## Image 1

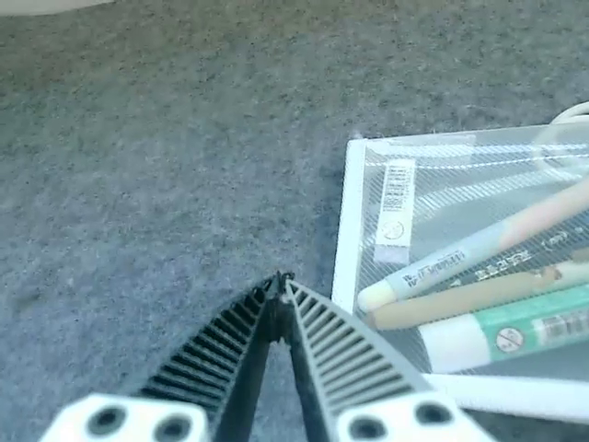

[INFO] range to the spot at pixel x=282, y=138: 26.9 centimetres.
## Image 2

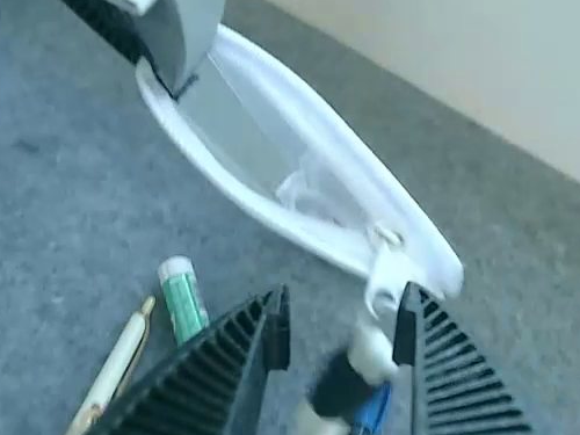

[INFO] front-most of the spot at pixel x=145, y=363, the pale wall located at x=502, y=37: The spot at pixel x=145, y=363.
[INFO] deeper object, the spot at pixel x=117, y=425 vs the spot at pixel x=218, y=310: The spot at pixel x=218, y=310.
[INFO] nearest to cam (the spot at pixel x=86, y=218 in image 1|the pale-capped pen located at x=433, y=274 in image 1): The pale-capped pen located at x=433, y=274 in image 1.
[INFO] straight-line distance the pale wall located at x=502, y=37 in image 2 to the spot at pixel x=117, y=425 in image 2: 45.0 centimetres.
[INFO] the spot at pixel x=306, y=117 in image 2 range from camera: 16.9 centimetres.
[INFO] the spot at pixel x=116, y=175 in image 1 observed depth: 28.9 centimetres.
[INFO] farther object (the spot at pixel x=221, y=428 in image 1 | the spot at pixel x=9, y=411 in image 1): The spot at pixel x=9, y=411 in image 1.
